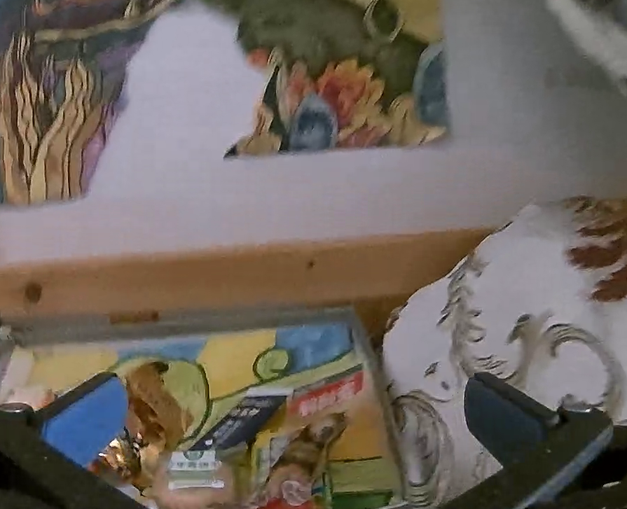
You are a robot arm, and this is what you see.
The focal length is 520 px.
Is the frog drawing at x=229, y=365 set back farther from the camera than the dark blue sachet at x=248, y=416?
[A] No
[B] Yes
B
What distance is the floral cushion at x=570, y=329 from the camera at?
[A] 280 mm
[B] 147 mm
A
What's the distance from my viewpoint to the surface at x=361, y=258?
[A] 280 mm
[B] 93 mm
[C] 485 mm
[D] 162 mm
C
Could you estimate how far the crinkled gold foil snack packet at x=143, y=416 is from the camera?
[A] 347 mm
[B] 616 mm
A
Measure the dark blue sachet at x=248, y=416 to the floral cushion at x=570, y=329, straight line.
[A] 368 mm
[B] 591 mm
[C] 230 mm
C
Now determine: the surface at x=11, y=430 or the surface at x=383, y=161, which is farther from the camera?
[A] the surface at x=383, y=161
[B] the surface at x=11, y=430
A
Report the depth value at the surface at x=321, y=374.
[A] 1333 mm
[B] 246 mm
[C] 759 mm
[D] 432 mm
D
